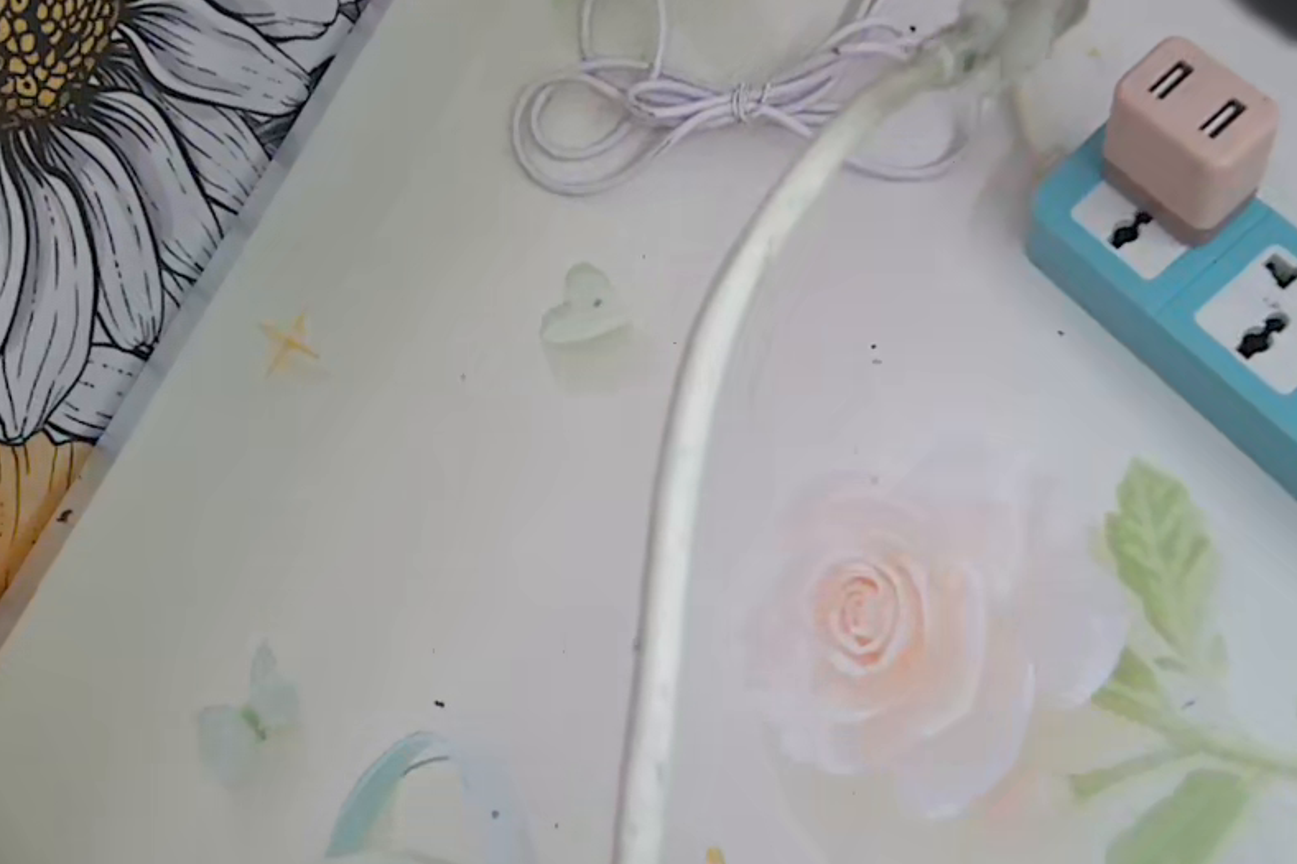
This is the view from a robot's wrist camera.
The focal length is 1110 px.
Q1. Tell me how wide the pinkish-beige USB wall adapter is. Measure in mm.
A1. Close to 47 millimetres.

Q2. What's the range from the camera to the pinkish-beige USB wall adapter? Measure in mm.
A2. That's 314 millimetres.

